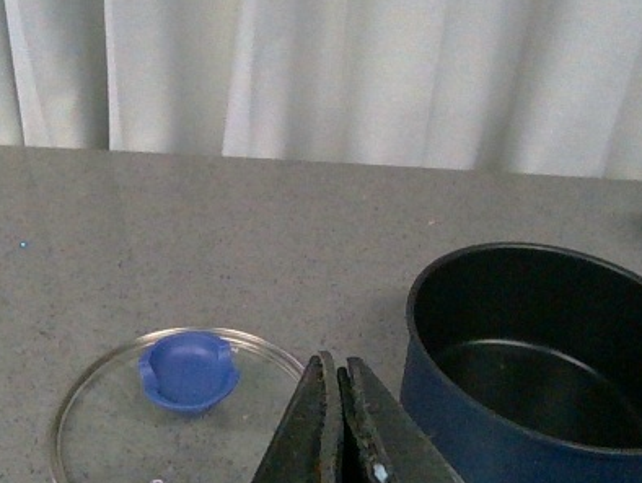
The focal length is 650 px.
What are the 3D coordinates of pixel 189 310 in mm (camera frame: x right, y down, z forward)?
(-100, 53, 491)

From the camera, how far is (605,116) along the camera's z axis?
69.1 centimetres

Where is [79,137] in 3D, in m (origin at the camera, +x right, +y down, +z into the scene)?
(-0.271, -0.116, 0.710)

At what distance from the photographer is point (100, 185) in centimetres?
66.2

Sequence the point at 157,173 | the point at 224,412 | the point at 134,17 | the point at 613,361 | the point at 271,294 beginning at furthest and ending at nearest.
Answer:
1. the point at 157,173
2. the point at 134,17
3. the point at 271,294
4. the point at 613,361
5. the point at 224,412

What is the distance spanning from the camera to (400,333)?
48.4cm

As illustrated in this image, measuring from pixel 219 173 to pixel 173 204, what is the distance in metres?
0.08

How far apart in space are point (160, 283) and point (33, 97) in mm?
289

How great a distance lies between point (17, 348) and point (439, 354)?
0.966 feet

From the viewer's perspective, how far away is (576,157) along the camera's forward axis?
2.362ft

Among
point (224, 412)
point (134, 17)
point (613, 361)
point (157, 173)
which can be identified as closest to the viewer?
point (224, 412)

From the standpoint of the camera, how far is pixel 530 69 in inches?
26.80

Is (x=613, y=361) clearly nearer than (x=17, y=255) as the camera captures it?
Yes

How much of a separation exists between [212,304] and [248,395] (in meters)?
0.10

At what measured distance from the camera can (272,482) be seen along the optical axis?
0.07 meters

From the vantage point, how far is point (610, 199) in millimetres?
689

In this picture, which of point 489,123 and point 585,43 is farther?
point 489,123

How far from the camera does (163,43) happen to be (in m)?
0.65

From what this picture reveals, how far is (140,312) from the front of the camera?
19.11 inches

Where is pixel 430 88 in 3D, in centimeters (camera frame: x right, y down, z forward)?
(11.1, -15.5, 67.1)

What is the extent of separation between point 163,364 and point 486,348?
0.748ft

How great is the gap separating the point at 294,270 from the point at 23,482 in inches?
10.50
